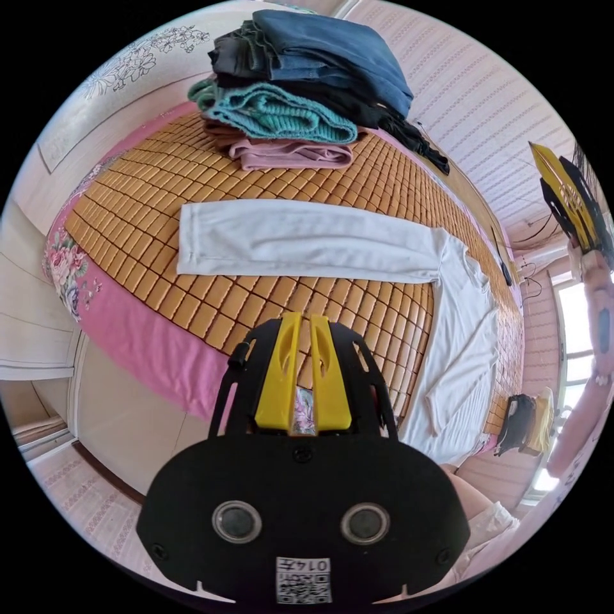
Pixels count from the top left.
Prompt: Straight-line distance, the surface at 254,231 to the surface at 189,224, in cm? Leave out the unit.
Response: 10.5

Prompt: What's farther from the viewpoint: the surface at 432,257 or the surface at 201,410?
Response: surface at 432,257

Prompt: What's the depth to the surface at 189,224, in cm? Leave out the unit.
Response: 22.1

